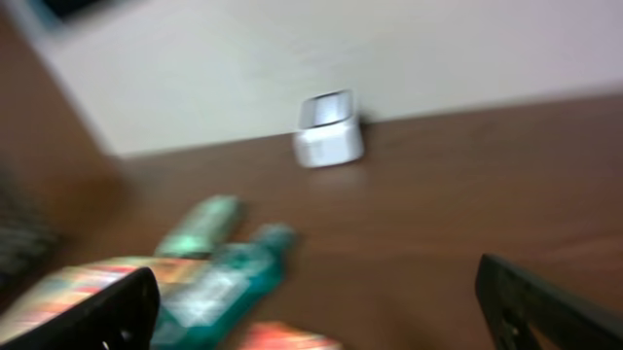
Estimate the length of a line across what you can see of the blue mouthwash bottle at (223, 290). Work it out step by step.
Actual size ≈ 5.9 cm
Endpoints: (205, 272), (245, 312)
Apparent size = √((245 - 205)² + (312 - 272)²) = 57 px
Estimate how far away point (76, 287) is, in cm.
36.8
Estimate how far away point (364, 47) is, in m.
0.546
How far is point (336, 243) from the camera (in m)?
0.360
